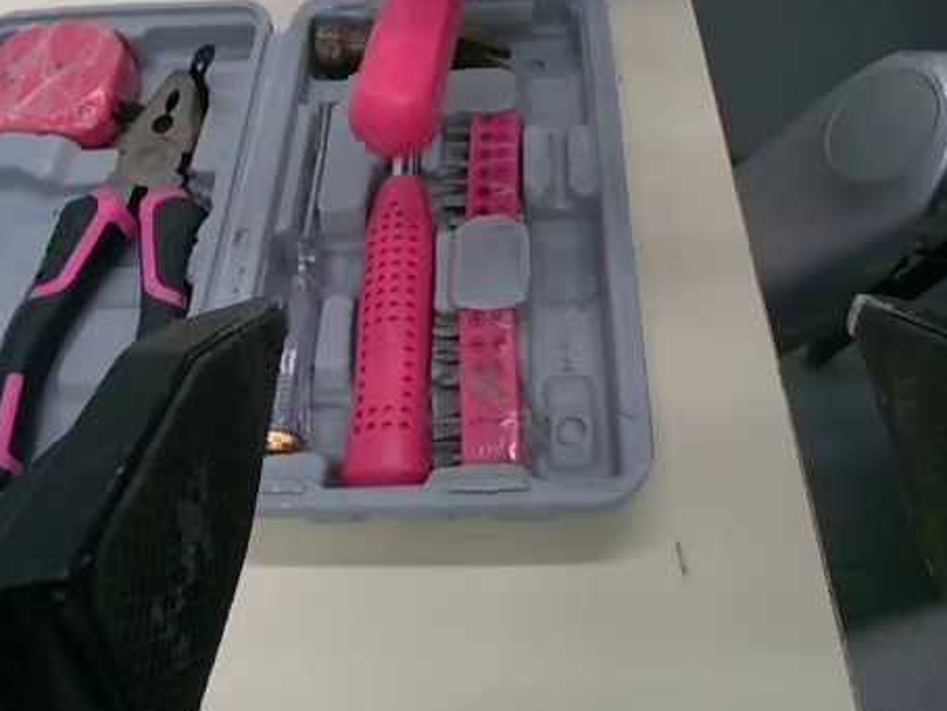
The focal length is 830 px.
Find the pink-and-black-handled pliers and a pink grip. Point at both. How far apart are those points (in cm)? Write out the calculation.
Pink-and-black-handled pliers: pixel (144, 199), depth ≈ 26.2 cm
Pink grip: pixel (411, 42), depth ≈ 19.0 cm
Offset across the image ≈ 9.9 cm
Depth offset = 26.2 - 19.0 = 7.2 cm
Distance = √(offset across the image² + depth offset²) = √(9.9² + 7.2²) = 12.2 cm
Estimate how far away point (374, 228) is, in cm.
25.3
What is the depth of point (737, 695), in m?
0.189
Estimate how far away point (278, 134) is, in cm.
27.2
